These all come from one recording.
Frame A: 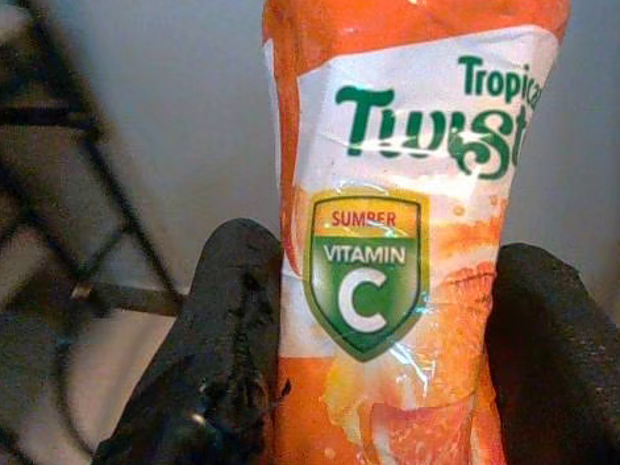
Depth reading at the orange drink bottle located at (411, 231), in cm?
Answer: 6.9 cm
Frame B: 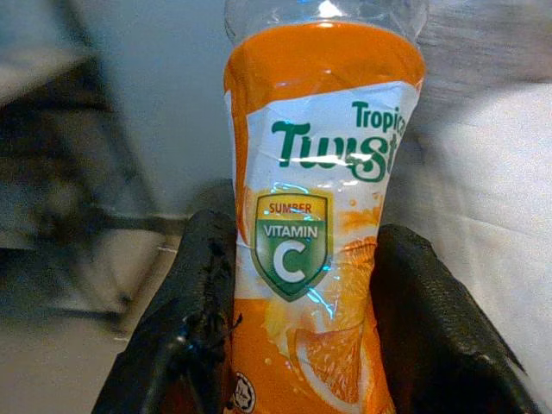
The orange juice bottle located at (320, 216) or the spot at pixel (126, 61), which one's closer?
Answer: the orange juice bottle located at (320, 216)
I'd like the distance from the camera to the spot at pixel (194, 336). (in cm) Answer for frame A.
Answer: 7.0 cm
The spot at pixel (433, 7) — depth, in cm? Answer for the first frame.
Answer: 6.5 cm
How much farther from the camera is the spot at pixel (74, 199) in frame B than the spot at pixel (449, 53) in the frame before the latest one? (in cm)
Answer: 93.9 cm
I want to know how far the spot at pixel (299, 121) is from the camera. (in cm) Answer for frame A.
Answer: 7.4 cm
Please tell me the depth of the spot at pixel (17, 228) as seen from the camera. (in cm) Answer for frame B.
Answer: 88.7 cm
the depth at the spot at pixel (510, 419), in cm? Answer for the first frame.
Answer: 7.5 cm
